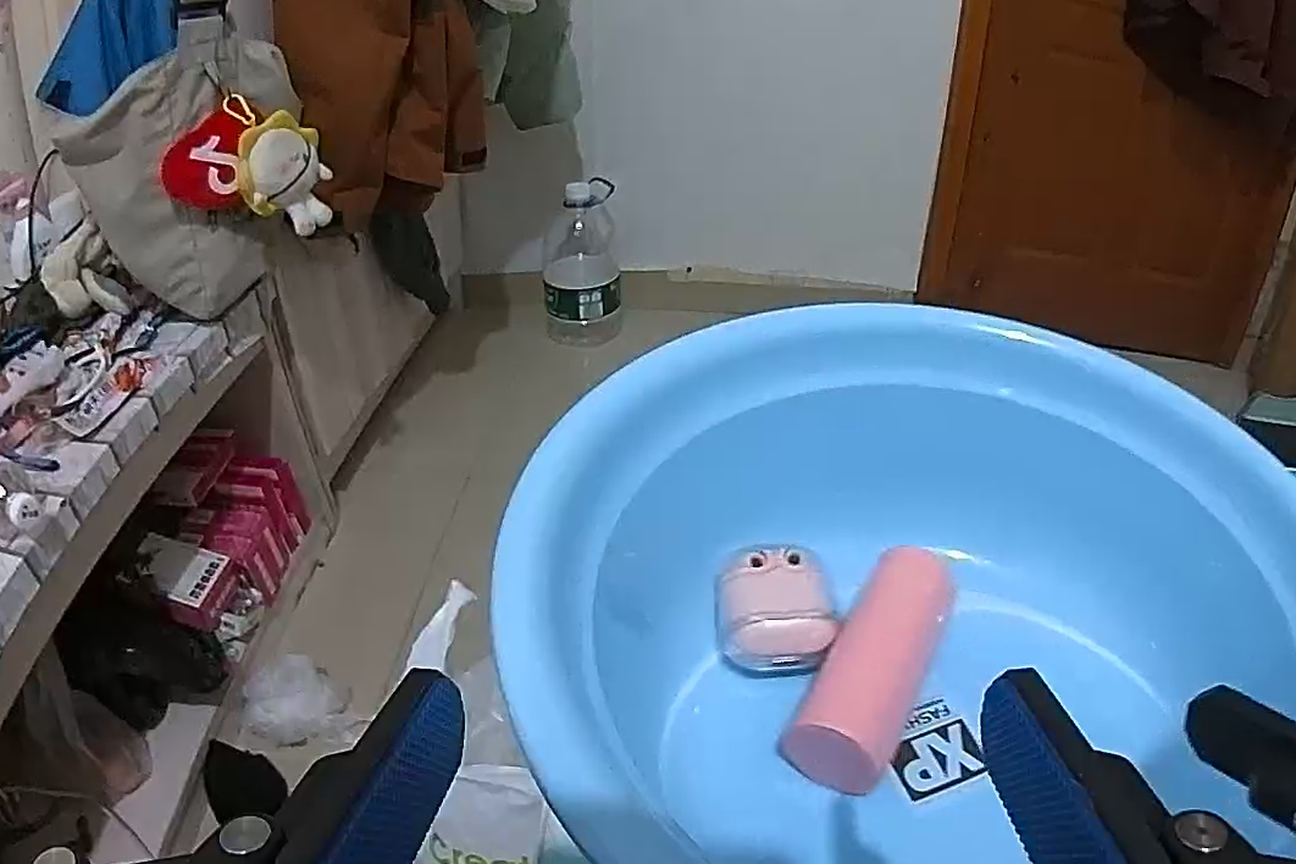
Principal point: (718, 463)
What would the coordinates of the small pink toy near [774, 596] be in the camera's reference frame (x right, y down, z forward), in inches?

[0.7, 1.6, 9.8]

Could you estimate the x, y, z coordinates of the pink cylinder relative to the camera? I'd like them in inches, and the axes are x right, y down, z forward.

[1.4, 3.0, 8.0]

